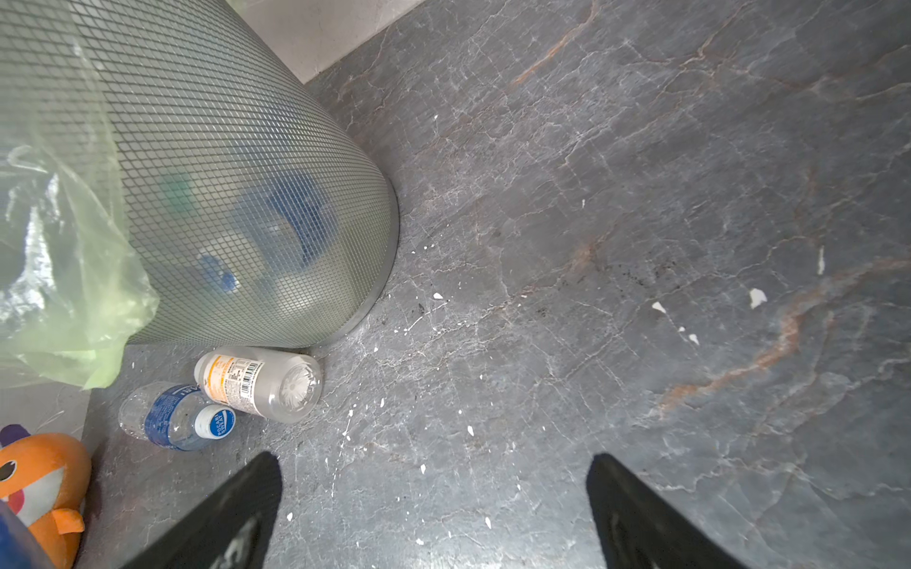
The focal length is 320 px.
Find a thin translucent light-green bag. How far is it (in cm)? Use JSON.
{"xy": [80, 299], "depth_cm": 12.3}
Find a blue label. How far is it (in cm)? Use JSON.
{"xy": [166, 404], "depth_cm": 33.8}
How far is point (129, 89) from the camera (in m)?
0.13
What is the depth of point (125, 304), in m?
0.13
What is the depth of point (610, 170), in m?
0.24
